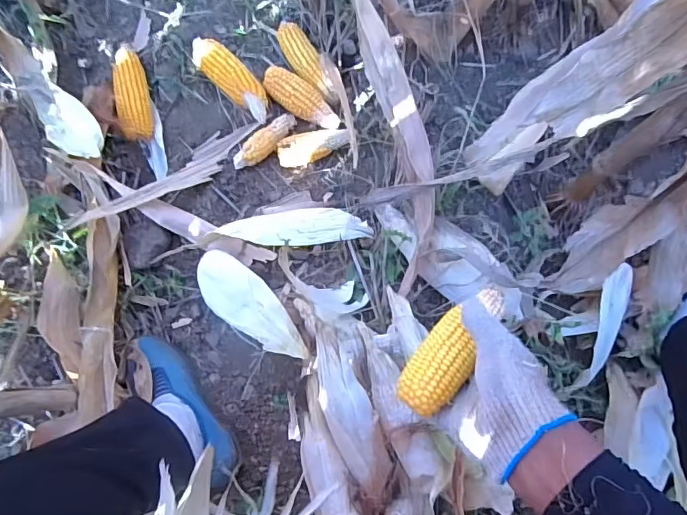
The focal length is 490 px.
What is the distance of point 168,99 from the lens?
2.742 ft

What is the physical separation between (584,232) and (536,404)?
319 mm

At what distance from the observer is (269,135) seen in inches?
29.05

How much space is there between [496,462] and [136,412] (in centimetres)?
39.5

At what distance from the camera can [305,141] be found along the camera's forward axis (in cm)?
73.8

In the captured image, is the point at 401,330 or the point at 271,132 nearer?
the point at 401,330

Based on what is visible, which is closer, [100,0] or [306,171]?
[306,171]

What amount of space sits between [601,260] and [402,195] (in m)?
0.239

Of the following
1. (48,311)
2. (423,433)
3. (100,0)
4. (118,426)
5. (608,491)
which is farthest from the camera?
(100,0)

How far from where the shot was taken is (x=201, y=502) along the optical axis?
0.540m

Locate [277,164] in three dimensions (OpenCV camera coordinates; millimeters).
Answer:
(-101, -138, 756)

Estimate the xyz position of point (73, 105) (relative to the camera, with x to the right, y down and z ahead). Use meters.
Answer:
(-0.395, -0.218, 0.733)

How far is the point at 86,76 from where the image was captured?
89.8 centimetres

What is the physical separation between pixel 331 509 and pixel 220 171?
19.43 inches

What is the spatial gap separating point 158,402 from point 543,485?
46.3cm

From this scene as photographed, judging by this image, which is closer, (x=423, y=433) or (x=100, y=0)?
(x=423, y=433)

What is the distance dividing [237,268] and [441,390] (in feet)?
1.210

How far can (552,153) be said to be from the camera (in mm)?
773

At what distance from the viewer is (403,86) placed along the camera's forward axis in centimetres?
62.3

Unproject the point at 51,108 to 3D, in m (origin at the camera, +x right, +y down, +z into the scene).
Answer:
(-0.461, -0.232, 0.790)

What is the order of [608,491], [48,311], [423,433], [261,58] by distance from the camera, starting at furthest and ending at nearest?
1. [261,58]
2. [48,311]
3. [423,433]
4. [608,491]

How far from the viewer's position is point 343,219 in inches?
26.82

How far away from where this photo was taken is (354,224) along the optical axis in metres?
0.684
